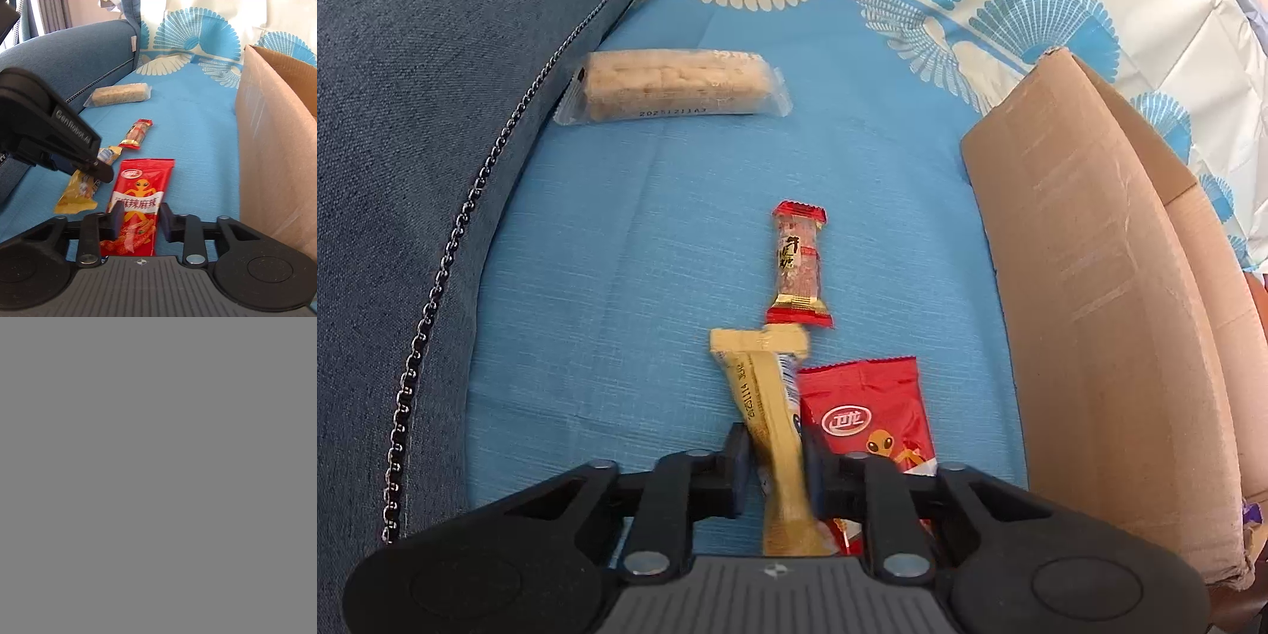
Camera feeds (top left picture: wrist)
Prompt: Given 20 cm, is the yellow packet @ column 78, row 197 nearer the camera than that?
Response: yes

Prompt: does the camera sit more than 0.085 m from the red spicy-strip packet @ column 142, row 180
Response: yes

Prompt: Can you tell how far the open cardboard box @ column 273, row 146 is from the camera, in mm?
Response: 118 mm

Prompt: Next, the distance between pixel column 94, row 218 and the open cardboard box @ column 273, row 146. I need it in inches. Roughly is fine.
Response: 5 in

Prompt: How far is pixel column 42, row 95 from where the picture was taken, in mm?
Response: 73 mm

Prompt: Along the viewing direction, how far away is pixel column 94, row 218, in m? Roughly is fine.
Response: 0.08 m

